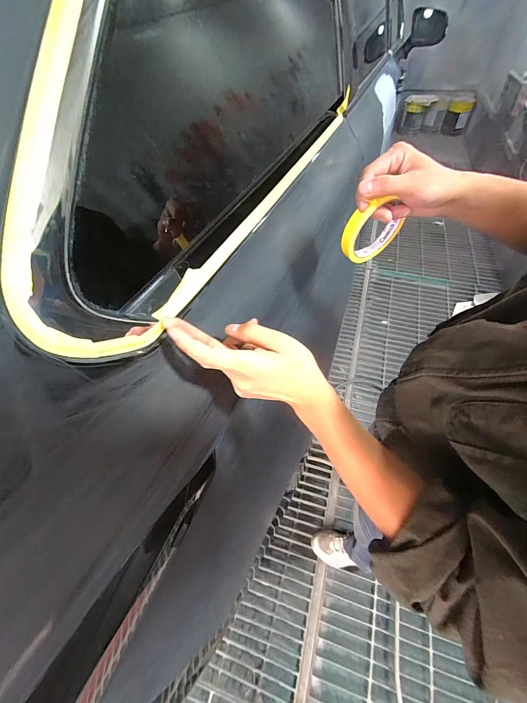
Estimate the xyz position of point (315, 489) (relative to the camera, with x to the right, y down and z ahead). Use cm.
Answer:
(23.4, 61.6, 130.7)

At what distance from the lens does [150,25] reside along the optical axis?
723mm

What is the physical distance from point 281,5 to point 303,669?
2425 mm

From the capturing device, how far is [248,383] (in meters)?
0.280

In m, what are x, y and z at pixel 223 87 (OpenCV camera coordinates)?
(-0.153, -1.015, 1.126)

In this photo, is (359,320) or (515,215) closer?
(515,215)

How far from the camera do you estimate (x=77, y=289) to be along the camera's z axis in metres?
0.222

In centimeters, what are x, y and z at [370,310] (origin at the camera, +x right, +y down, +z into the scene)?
(70.4, -27.1, 191.4)

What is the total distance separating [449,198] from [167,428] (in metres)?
0.398

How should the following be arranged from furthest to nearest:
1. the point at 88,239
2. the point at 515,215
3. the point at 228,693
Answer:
1. the point at 228,693
2. the point at 88,239
3. the point at 515,215

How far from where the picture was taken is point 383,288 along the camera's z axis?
2.007 m

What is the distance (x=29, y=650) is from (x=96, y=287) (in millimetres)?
609

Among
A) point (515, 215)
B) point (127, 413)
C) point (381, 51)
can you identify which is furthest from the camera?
point (381, 51)

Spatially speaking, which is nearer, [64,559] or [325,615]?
[64,559]

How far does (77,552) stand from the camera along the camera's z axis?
0.741 ft

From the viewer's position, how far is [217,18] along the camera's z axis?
853 mm

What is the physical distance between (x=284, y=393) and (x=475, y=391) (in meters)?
0.172

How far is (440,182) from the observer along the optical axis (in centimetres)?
32.1

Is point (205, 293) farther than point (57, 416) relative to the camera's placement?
Yes

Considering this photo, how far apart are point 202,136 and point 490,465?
152.3 cm

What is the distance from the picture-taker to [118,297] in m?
0.684

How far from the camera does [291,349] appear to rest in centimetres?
29.2

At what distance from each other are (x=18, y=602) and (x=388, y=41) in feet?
8.994
